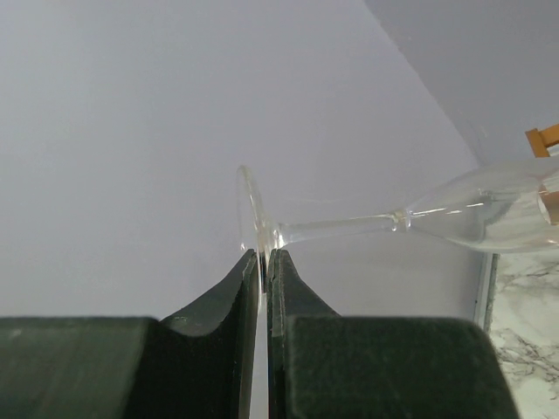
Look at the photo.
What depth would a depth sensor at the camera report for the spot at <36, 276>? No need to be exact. 24 centimetres
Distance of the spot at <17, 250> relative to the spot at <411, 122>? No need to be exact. 56 centimetres
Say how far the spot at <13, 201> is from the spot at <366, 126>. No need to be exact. 42 centimetres
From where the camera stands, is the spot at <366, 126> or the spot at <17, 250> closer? the spot at <17, 250>
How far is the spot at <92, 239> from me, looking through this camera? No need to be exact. 26 centimetres
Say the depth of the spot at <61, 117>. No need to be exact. 26 centimetres
